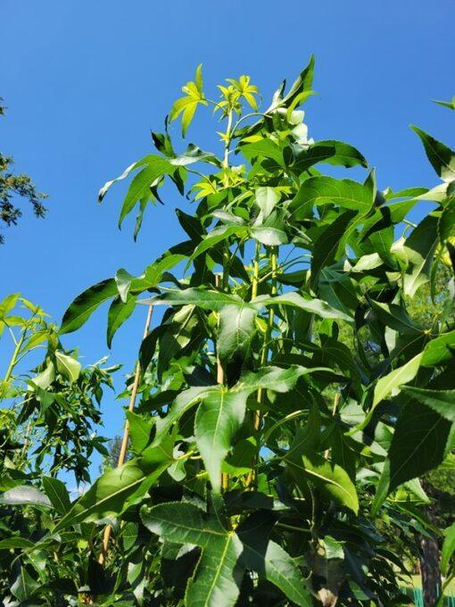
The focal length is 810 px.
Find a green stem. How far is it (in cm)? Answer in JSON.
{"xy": [263, 350], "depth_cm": 100.5}
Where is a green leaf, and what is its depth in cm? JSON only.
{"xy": [118, 488], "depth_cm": 85.0}
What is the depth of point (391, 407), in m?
0.886
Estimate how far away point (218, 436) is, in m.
0.780
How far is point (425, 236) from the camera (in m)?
0.838
